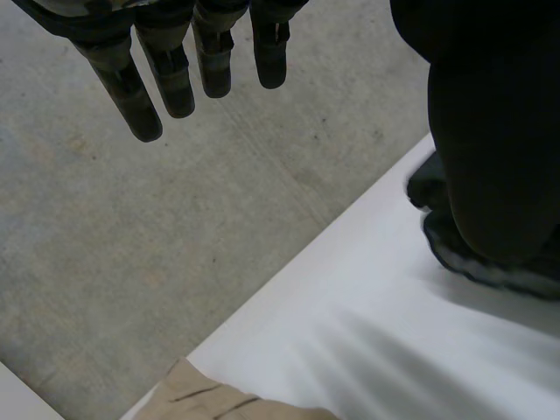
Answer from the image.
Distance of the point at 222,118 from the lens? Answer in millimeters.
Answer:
646
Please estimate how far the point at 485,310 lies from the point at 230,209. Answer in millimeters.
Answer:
478
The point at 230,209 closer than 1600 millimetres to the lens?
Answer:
Yep
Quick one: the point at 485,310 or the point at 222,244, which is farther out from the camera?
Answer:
point at 222,244
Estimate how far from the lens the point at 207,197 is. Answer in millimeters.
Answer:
640
